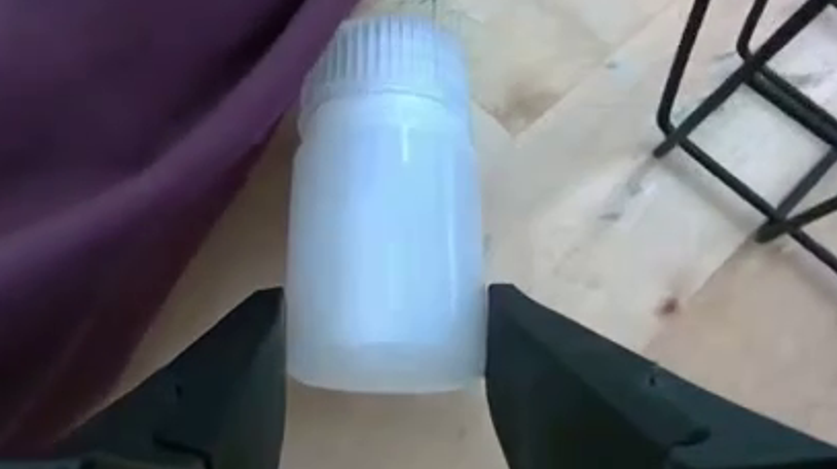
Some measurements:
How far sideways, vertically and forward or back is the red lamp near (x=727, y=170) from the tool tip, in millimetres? The camera can't see the red lamp from here.
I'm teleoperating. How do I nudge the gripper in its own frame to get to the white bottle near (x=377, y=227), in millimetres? Shift 2 millimetres to the left, 15 millimetres up and 1 millimetre back.
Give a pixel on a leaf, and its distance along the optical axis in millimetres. The camera can't see the leaf from here.
